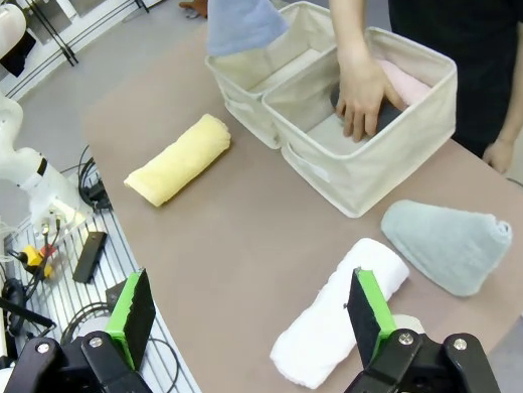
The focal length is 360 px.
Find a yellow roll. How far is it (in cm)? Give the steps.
Pixel: (169, 171)
Endpoints: (140, 194), (226, 126)
Apparent size = sqrt((226 - 140)^2 + (194 - 126)^2) = 110 px
True size ≈ 21.7 cm
Depth = focal length * true size / apparent size = 360 * 21.7 / 110 = 71.0 cm
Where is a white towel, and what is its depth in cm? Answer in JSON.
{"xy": [319, 340], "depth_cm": 41.6}
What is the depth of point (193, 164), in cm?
71.5
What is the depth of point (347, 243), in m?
0.55
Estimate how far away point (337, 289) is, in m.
0.45
